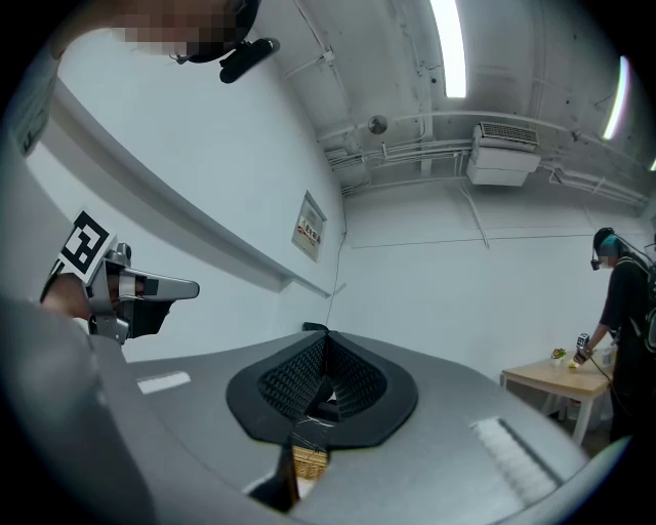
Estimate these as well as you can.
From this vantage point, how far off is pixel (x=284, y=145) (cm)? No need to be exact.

Roughly 103 cm.

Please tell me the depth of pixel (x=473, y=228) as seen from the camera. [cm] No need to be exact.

The depth is 141 cm.

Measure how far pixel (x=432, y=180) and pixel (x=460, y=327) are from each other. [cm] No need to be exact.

I get 187 cm.

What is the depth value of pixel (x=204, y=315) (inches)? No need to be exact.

Approximately 25 in.

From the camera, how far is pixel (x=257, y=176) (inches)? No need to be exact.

Around 32 in.

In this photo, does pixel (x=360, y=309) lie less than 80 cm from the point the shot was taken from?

No

